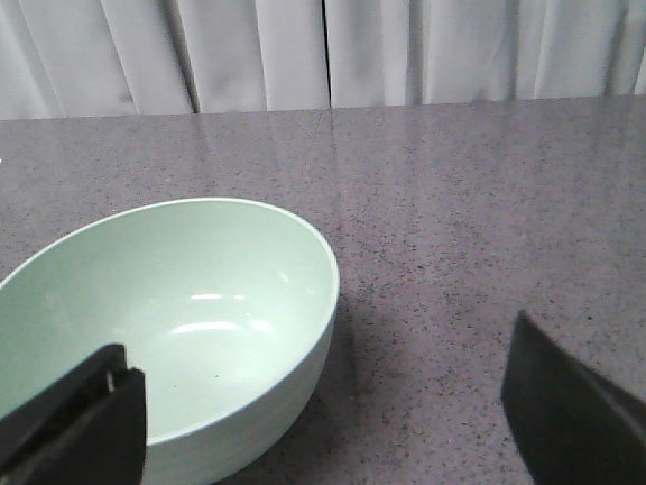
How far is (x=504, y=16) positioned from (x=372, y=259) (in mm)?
392

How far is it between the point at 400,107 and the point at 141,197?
36.2 centimetres

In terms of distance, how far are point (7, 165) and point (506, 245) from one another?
0.605 metres

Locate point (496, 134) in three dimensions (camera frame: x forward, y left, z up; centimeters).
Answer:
(65.3, -20.3, 12.7)

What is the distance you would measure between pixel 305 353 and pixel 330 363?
133mm

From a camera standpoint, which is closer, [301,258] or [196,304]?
[301,258]

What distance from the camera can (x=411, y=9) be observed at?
0.680 m

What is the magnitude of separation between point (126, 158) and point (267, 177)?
200 millimetres

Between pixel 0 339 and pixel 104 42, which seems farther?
pixel 104 42

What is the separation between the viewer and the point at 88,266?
36.6 centimetres

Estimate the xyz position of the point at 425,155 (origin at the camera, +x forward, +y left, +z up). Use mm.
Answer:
(623, -116, 98)

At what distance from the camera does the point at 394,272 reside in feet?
1.496

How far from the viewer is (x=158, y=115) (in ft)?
2.614

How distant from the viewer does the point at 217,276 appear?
400mm

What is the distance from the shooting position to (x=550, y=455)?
9.8cm

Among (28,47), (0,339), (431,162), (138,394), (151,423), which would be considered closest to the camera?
(138,394)

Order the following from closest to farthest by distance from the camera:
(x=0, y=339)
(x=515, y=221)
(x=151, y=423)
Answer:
(x=0, y=339) < (x=151, y=423) < (x=515, y=221)

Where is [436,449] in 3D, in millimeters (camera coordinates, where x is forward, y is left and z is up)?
(321, -65, -117)

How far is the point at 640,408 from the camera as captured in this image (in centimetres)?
8.5

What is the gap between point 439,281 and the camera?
0.443m

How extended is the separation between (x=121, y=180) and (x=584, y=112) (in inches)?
22.00

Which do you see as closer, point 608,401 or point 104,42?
point 608,401

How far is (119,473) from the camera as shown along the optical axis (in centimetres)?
10.5
